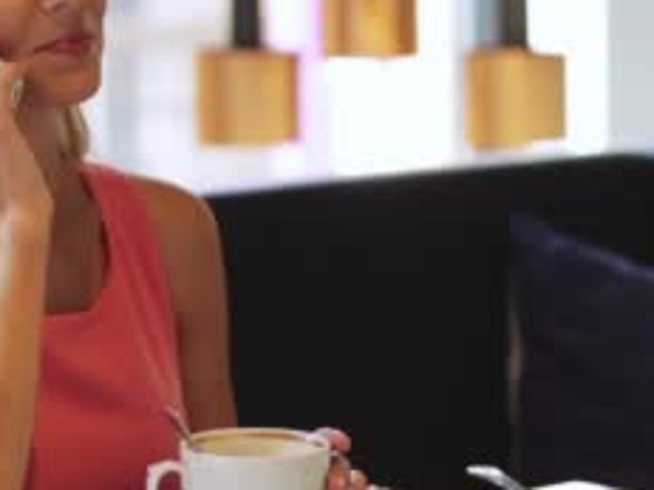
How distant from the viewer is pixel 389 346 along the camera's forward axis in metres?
3.47

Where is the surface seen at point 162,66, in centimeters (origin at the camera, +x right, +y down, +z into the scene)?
(-36, -39, 641)

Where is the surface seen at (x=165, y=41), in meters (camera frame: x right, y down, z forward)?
(-0.35, -0.44, 6.41)

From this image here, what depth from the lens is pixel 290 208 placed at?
3339 millimetres

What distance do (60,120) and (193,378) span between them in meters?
0.26

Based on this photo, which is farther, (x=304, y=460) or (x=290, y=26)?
(x=290, y=26)

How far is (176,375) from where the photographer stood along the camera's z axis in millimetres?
2559

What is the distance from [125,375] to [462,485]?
117 centimetres

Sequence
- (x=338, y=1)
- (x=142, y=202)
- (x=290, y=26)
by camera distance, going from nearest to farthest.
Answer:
(x=142, y=202) → (x=338, y=1) → (x=290, y=26)

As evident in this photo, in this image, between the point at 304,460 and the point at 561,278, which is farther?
the point at 561,278

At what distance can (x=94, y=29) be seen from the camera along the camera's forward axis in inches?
93.5

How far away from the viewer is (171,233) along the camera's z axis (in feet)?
8.66

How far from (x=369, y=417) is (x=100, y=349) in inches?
40.7

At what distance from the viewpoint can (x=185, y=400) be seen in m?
2.64

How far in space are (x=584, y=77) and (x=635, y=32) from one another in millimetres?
470

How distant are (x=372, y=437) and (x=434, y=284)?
21 cm

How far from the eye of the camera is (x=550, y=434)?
11.6 ft

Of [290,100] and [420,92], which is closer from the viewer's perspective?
[290,100]

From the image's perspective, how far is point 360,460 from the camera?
3.41 m

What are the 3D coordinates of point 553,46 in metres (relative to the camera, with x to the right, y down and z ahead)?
(0.48, -0.42, 6.26)

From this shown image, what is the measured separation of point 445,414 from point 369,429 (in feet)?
0.44

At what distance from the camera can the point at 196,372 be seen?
8.69 ft

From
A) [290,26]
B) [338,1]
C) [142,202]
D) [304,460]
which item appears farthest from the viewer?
[290,26]
